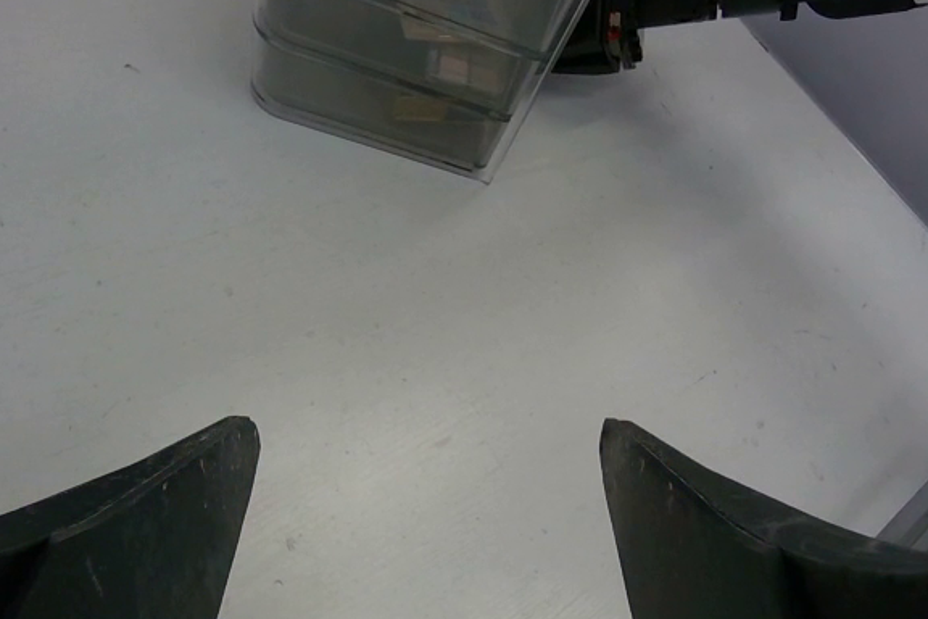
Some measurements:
The drawers at (413, 66) has a depth from the camera of 385 millimetres.
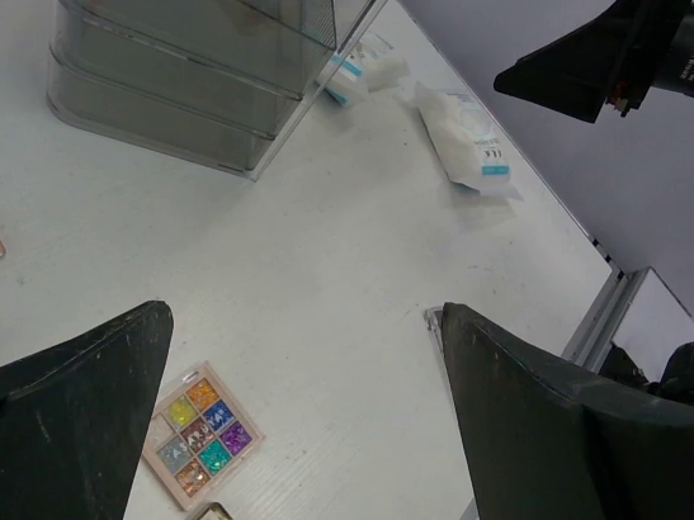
The small colourful square palette at (197, 435) has a depth from the camera of 340 millimetres.
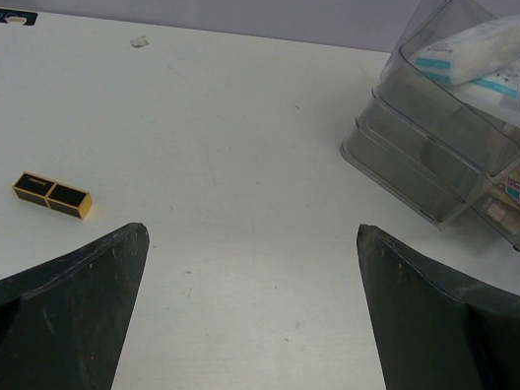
The black-gold tube at (51, 197) has a depth from the camera of 401 millimetres.
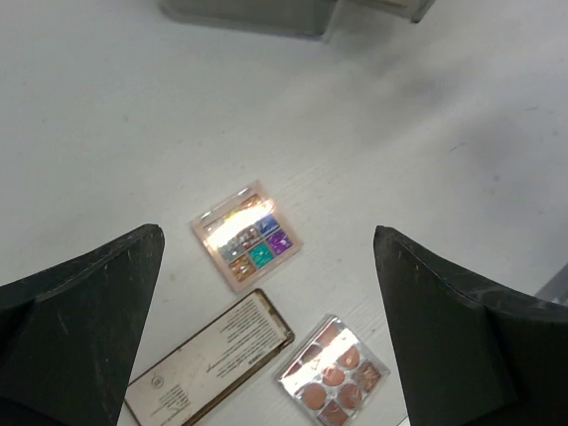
The long brown-rimmed palette at (209, 361) has a depth from the camera of 297 millimetres.
